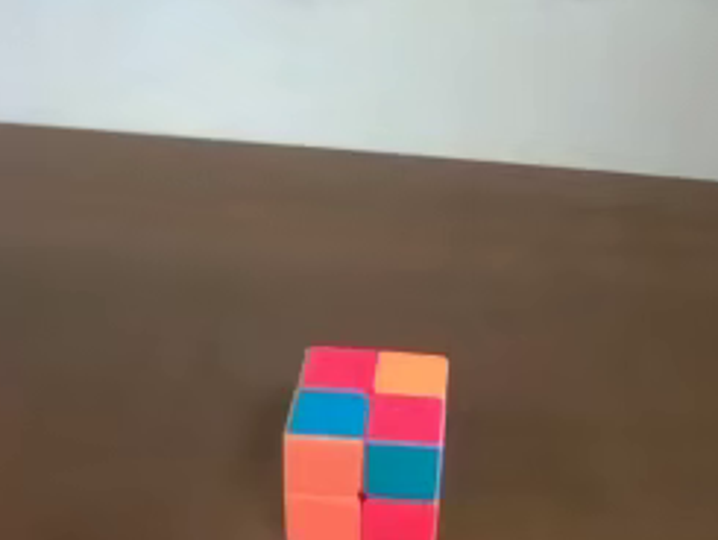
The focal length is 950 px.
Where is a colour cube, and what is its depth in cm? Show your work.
Pixel: (364, 432)
Edges: (284, 444), (439, 454)
Apparent size = sqrt((439 - 284)^2 + (454 - 444)^2) = 155 px
True size: about 5.0 cm
Distance from the camera = focal length * true size / apparent size = 950 * 5.0 / 155 = 30.6 cm
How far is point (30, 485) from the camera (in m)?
0.337
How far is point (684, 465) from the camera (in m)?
0.384
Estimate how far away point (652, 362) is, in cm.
44.5
